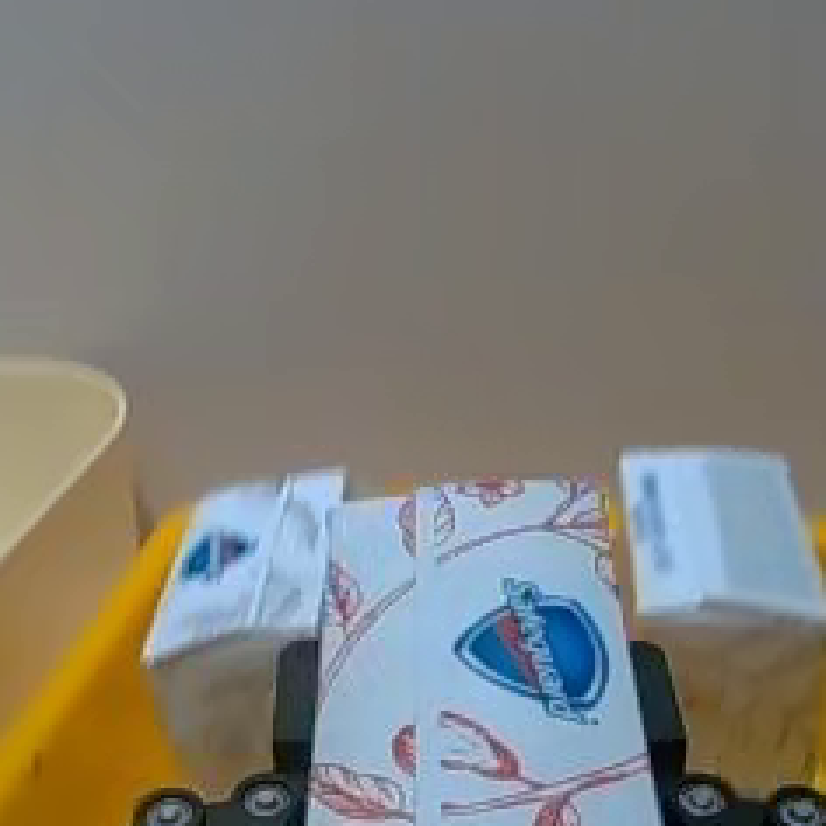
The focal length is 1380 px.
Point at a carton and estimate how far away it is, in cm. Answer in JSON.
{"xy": [481, 792], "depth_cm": 14.0}
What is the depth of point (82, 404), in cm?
43.4
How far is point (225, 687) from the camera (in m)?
0.252
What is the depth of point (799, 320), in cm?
37.7
